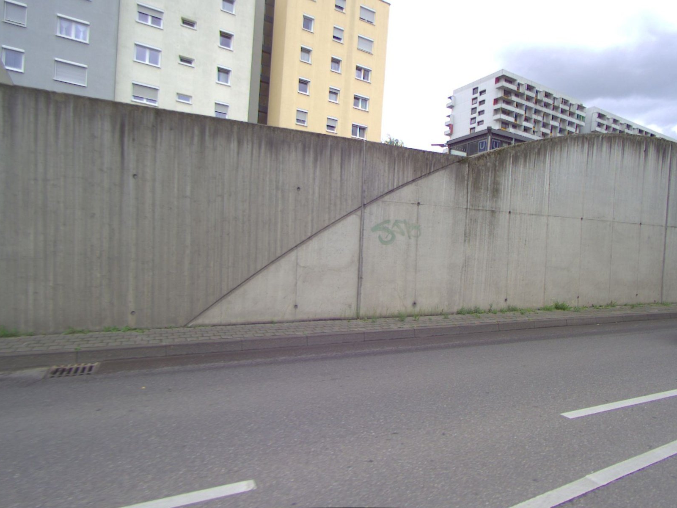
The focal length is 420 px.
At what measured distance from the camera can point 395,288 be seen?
326 inches

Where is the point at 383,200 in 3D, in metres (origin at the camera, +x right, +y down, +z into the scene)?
(0.89, -0.99, 8.04)

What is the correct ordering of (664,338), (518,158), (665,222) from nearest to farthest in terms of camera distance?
1. (664,338)
2. (518,158)
3. (665,222)

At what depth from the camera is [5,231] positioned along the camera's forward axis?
227 inches

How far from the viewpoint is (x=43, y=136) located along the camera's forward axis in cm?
586

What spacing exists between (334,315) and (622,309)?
7.38 meters

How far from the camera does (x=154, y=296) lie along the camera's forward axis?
21.3 ft

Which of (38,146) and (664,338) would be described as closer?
(38,146)

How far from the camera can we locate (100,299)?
6207mm

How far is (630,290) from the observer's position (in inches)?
457

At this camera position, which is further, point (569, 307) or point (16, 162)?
point (569, 307)

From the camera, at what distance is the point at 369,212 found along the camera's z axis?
7.94 m

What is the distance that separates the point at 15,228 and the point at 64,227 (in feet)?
1.81

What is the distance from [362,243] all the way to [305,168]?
1.71 meters

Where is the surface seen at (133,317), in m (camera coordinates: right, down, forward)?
(-3.09, 0.92, 6.43)

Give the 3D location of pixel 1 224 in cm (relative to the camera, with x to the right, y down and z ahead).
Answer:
(-449, -38, 578)

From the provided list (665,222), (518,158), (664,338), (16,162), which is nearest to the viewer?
(16,162)

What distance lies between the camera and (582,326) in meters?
8.29

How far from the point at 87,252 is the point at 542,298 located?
9.51m

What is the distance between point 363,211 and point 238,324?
3.01 meters

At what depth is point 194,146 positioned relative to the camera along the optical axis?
262 inches

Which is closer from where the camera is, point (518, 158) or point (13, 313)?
point (13, 313)

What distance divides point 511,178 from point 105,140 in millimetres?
8080
